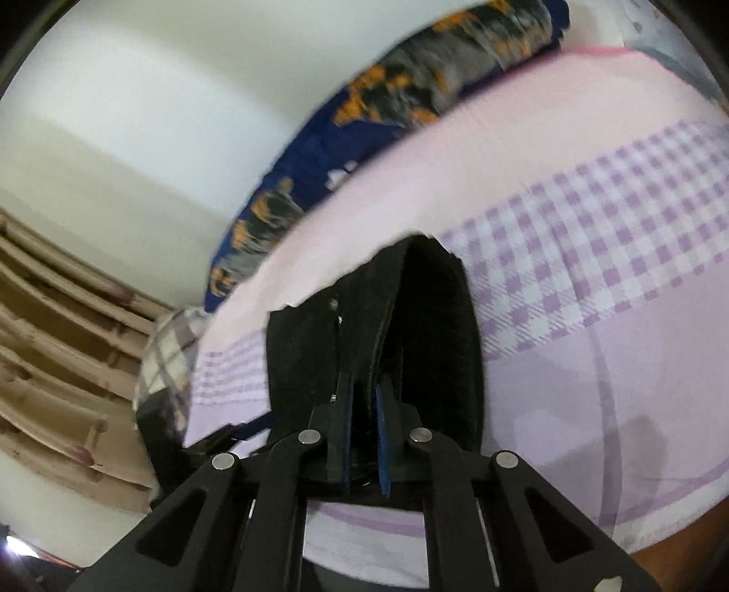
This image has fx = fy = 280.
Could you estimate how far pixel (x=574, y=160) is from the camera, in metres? 0.174 metres
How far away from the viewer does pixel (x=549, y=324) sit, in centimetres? 15.9 centimetres
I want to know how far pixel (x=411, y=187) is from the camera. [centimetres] 33.0 centimetres
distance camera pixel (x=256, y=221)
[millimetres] 533 millimetres
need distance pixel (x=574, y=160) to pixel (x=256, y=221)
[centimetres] 54.9 centimetres
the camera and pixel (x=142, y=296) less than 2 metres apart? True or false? true
